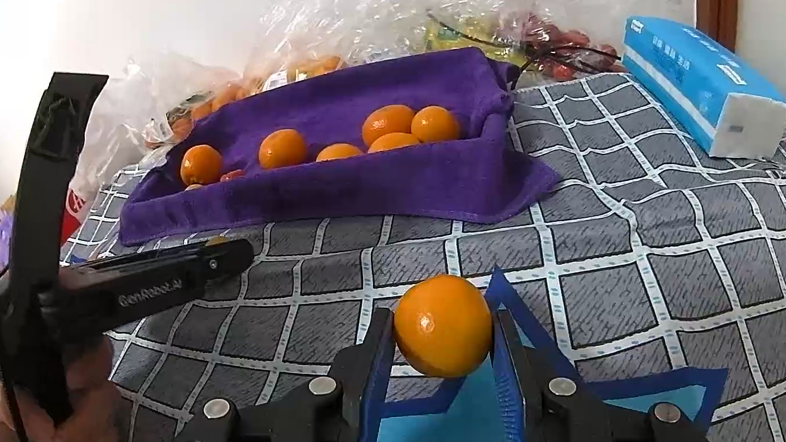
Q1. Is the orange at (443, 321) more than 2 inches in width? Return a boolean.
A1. False

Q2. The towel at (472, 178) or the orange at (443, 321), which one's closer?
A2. The orange at (443, 321) and the towel at (472, 178) differ in depth, and the closer of them is the orange.

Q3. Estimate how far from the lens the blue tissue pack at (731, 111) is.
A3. Seen from the camera, the blue tissue pack at (731, 111) lies at a depth of 16.7 centimetres.

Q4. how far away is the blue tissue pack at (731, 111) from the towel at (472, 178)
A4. The real-world distance between the towel at (472, 178) and the blue tissue pack at (731, 111) is approximately 18.3 centimetres.

